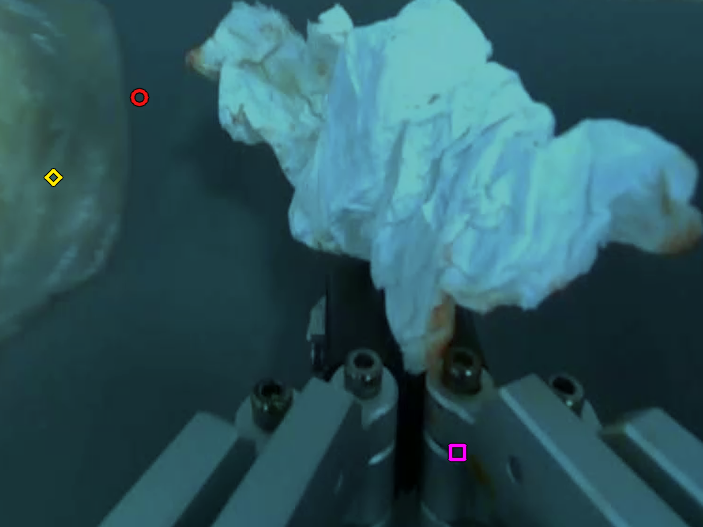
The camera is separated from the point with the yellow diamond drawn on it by 104 millimetres.
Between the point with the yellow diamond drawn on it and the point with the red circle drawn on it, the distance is 45 millimetres.
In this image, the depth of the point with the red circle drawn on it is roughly 142 millimetres.
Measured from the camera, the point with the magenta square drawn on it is 95 millimetres away.
